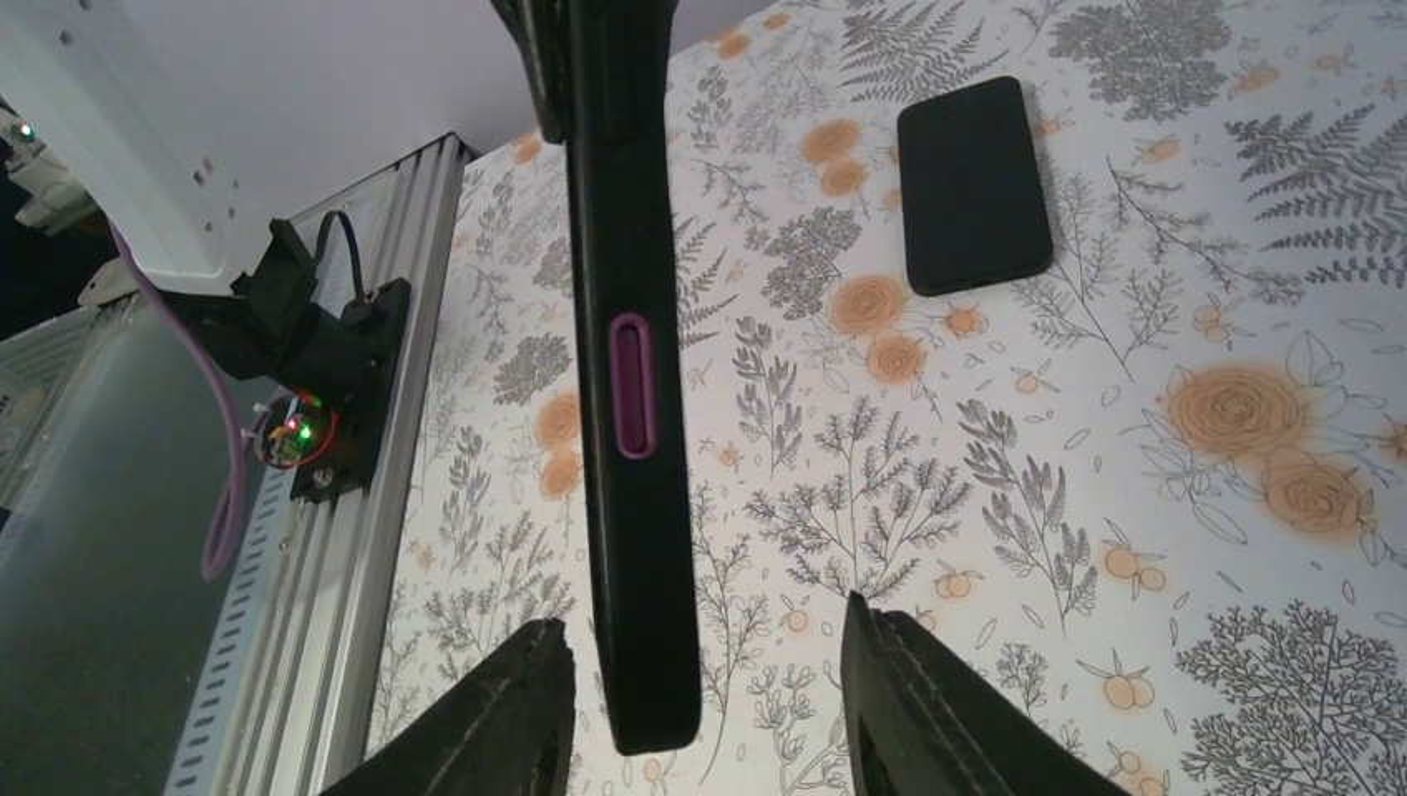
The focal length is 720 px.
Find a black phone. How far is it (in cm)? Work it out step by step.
Pixel: (979, 241)
Edge pixels: (903, 198), (1039, 172)
Apparent size = sqrt((1039 - 903)**2 + (198 - 172)**2) = 138 px
Real size ~ 7.1 cm
Depth = focal length * real size / apparent size = 720 * 7.1 / 138 = 37.0 cm
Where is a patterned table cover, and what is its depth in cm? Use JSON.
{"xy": [1077, 455], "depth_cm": 29.8}
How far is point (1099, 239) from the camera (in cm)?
34.6
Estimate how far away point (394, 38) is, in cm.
65.4
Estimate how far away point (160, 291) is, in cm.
42.4
